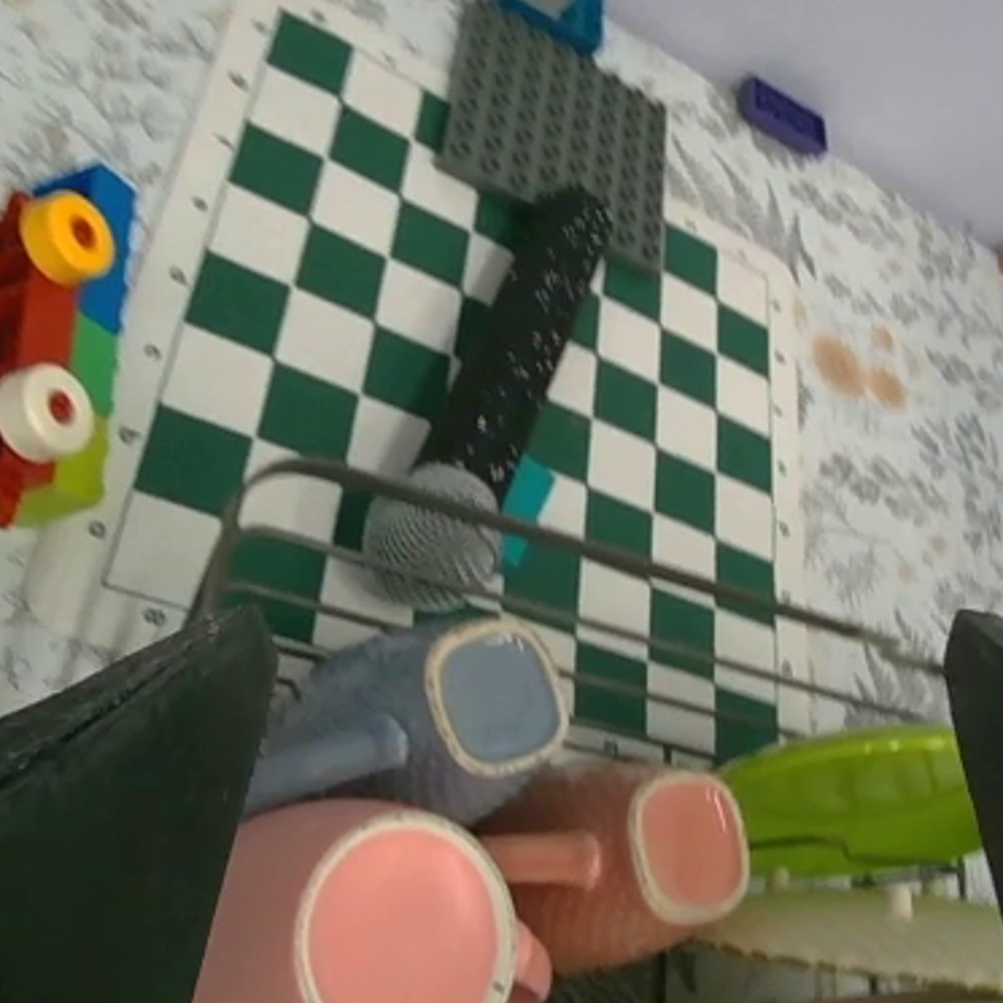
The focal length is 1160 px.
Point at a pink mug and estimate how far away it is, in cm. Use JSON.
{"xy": [616, 845], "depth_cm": 33.0}
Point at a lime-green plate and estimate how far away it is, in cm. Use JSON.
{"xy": [853, 799], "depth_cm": 37.7}
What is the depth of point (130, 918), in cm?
10.6
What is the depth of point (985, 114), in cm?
75.4
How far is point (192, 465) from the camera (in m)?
0.417
